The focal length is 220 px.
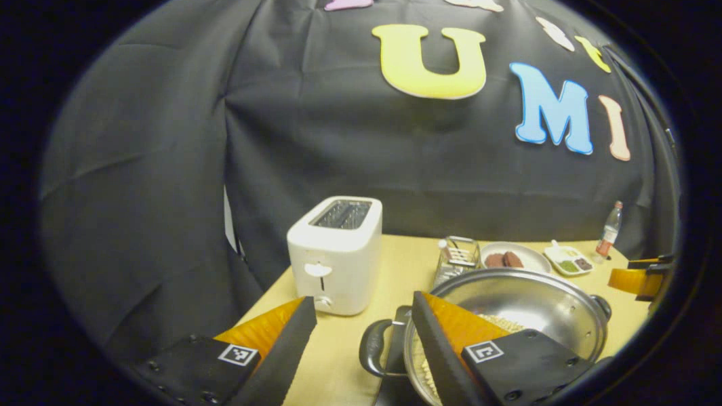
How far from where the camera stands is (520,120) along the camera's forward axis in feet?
1.555

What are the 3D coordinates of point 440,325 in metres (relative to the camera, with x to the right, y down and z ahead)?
(0.043, 0.073, 0.092)

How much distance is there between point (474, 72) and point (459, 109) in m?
0.155

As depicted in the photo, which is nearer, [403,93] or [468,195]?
[403,93]

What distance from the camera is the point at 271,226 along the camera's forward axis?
2.573 ft

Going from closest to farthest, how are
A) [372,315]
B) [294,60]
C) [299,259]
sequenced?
[299,259]
[372,315]
[294,60]

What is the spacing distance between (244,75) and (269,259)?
2.780ft

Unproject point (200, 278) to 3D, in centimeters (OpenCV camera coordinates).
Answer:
(-51.7, 27.7, 51.3)

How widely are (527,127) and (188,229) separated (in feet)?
3.565

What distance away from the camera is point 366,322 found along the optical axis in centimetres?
38.2

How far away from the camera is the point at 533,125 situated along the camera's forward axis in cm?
47.3

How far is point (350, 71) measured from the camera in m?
0.522

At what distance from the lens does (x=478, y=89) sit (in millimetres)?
475

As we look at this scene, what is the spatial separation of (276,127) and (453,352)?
72.4cm

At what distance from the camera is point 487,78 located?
454 millimetres

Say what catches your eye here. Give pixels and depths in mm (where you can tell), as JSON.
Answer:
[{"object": "white toaster", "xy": [335, 255], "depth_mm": 307}, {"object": "shiny steel pot", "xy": [534, 302]}, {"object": "yellow wooden bench", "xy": [398, 262], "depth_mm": 578}]

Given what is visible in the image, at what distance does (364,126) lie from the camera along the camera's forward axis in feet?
1.894
